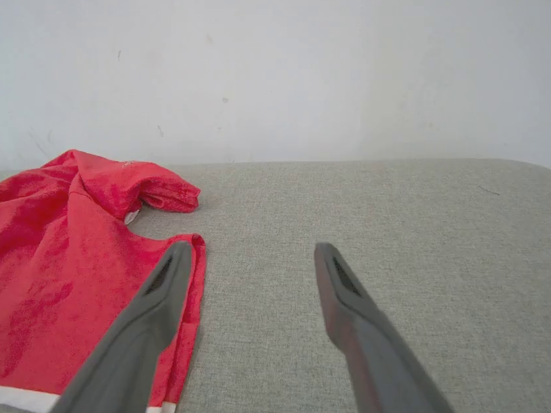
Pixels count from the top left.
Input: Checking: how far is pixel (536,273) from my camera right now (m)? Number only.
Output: 0.266
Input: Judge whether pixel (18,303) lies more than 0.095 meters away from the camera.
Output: yep
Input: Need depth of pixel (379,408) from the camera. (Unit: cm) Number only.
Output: 6.3
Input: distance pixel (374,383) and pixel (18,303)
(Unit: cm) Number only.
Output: 27.4
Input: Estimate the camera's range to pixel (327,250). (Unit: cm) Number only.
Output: 10.3
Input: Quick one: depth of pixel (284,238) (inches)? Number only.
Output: 11.7
